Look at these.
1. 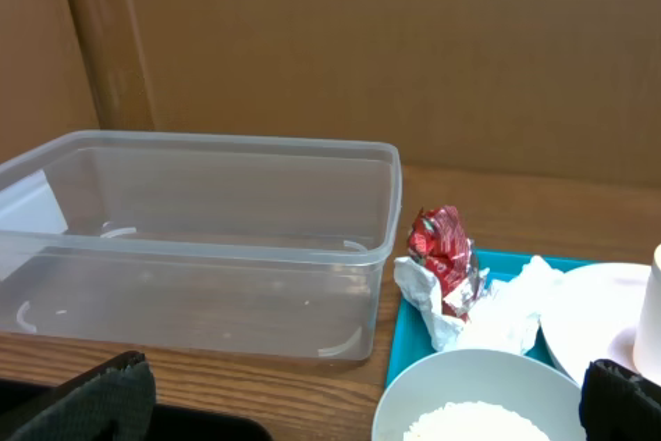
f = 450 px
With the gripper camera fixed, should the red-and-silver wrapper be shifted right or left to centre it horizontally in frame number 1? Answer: Left
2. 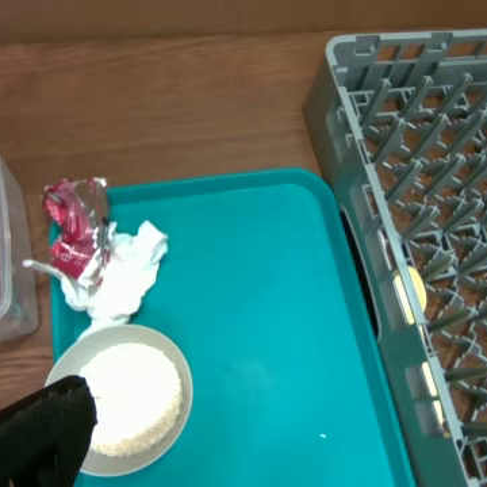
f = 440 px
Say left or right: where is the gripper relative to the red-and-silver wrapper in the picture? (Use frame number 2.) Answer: Right
